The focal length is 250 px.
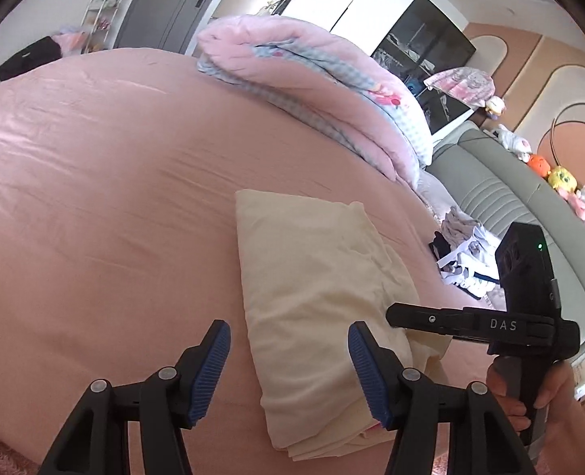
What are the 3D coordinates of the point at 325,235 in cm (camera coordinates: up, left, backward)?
(0.2, -2.7, -19.9)

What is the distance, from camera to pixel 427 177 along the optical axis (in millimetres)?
1214

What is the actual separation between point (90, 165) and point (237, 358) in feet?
0.779

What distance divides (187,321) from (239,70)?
0.751 m

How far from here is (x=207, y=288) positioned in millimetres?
174

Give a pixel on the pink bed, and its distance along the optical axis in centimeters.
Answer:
(90, 210), 15.7 centimeters

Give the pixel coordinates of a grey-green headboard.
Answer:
(506,202)

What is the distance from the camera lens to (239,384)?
0.435 ft

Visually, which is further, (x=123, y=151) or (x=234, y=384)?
(x=123, y=151)

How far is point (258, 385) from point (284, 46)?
850 mm

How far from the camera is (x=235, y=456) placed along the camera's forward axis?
97 mm

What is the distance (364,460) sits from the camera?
0.124 m

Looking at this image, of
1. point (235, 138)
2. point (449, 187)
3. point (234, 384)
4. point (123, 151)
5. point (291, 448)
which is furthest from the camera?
point (449, 187)

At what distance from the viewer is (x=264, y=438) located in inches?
4.41

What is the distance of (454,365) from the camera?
0.259 meters

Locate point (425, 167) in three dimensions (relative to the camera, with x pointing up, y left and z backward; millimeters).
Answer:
(488, -899, -1468)

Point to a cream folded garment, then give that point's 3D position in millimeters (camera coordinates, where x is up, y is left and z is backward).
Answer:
(316, 291), at (-34, -15, -154)

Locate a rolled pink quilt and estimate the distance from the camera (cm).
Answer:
[332, 89], 66.0 cm

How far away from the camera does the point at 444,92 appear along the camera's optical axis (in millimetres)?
1517

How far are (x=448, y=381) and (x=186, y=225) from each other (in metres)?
0.353

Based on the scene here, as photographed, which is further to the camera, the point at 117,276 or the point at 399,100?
the point at 399,100
